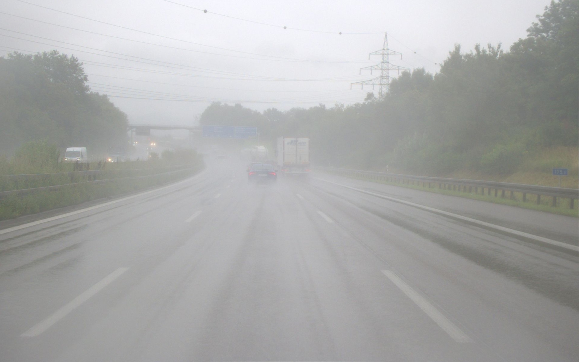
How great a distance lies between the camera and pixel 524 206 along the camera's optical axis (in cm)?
3707

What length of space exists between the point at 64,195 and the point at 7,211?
6936 mm

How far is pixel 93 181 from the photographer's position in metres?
38.5

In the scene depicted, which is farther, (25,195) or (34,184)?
(34,184)

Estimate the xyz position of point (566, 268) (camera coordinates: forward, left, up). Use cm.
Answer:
(3695, -999, -325)

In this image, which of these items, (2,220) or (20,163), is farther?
(20,163)

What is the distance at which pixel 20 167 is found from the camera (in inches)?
1303

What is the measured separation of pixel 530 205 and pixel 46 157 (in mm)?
18844

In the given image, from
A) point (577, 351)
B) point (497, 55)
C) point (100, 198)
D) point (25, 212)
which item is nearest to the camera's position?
point (577, 351)

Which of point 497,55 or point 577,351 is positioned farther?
point 497,55

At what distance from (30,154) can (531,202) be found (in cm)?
1973

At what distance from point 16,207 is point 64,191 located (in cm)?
640

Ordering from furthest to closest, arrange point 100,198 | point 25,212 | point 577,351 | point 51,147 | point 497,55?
point 497,55 > point 51,147 > point 100,198 > point 25,212 > point 577,351

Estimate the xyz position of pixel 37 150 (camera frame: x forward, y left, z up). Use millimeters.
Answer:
(40943, 9912, 1036)

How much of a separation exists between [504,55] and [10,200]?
182 feet

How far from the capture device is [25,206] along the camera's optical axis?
2728cm

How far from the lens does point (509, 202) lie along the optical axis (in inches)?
1542

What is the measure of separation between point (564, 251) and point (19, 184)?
19474 millimetres

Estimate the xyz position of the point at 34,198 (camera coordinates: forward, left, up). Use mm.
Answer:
(29018, 7119, -597)

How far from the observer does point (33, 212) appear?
28.3 m

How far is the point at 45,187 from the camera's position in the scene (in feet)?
104

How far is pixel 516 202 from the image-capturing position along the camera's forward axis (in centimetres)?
3804

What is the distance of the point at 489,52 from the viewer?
250 ft
